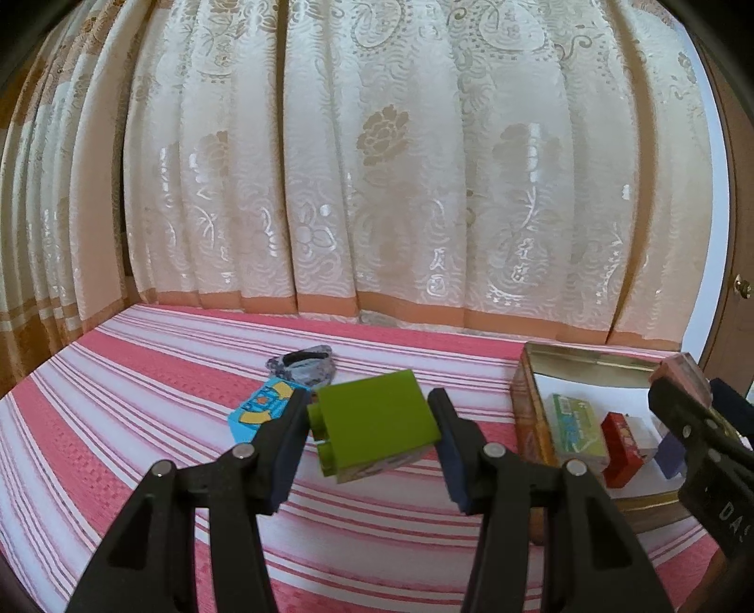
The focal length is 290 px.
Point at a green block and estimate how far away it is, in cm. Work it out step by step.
Position in the image: (377, 415)
Endpoints: (322, 438), (428, 406)
Apparent size = sqrt((428 - 322)**2 + (438 - 406)**2) = 111 px
Physical size ~ 3.9 cm
Distance = focal length * physical size / apparent size = 290 * 3.9 / 111 = 10.2 cm
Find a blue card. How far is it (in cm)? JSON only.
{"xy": [261, 408], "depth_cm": 20.1}
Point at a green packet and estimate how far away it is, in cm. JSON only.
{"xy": [577, 425], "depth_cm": 17.5}
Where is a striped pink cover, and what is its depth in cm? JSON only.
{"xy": [141, 377], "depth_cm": 26.0}
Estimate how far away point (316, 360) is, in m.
0.269
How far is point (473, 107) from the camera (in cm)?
28.4
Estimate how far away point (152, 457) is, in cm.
16.8
